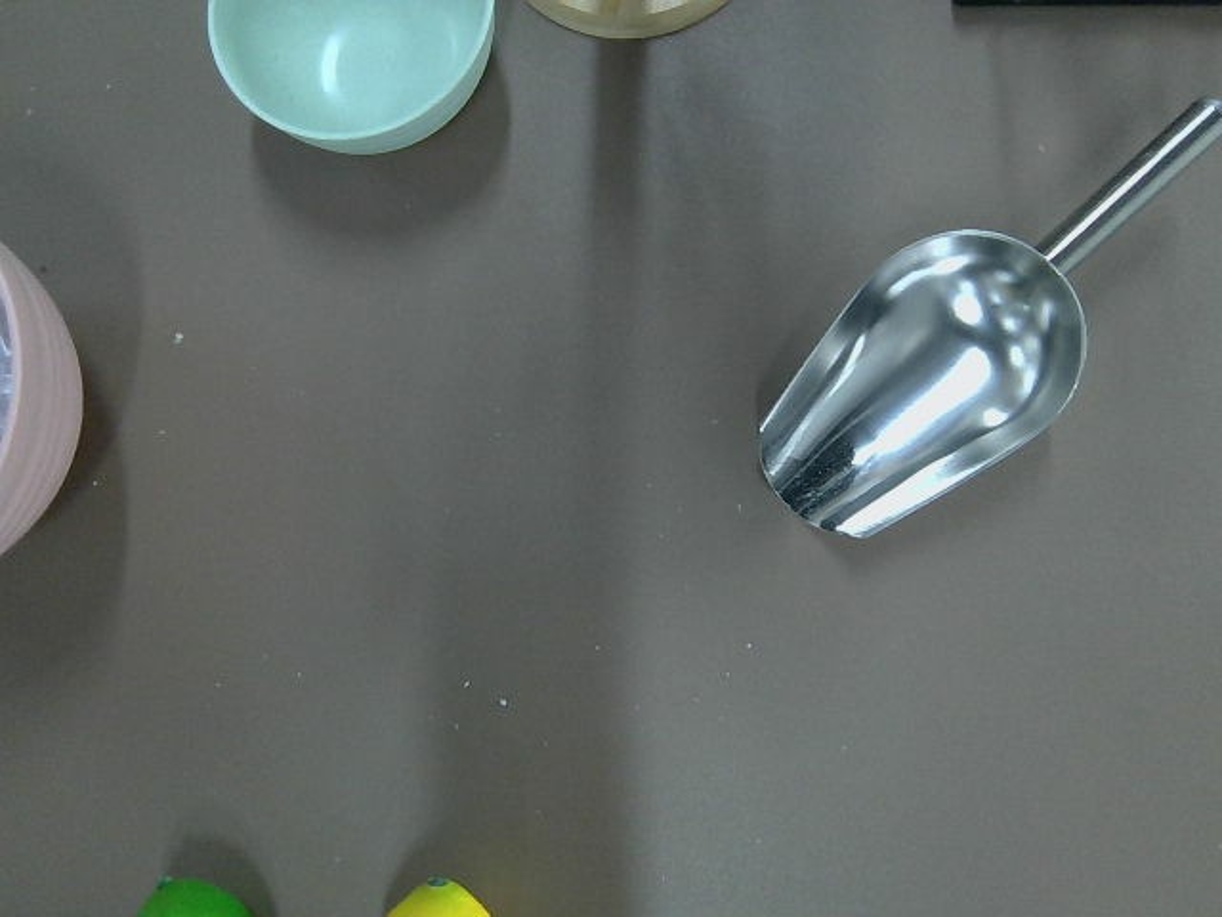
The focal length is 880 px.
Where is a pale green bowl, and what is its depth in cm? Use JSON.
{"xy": [350, 75], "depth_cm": 44.7}
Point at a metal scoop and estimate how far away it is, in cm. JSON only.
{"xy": [951, 358], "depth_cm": 39.3}
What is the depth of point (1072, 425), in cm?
40.7
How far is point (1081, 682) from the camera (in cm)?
39.3
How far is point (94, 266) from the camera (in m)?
0.458
